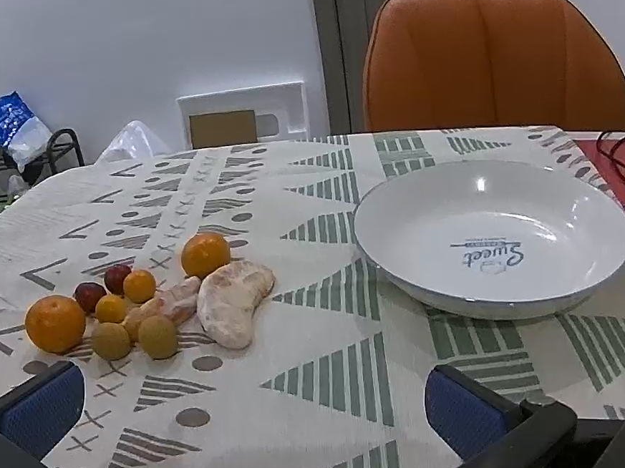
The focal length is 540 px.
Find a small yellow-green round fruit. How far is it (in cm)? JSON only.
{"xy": [158, 333], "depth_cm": 32.8}
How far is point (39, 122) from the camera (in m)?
1.980
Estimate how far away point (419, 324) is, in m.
0.316
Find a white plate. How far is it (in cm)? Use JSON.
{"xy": [485, 240], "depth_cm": 37.6}
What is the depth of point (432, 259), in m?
0.370
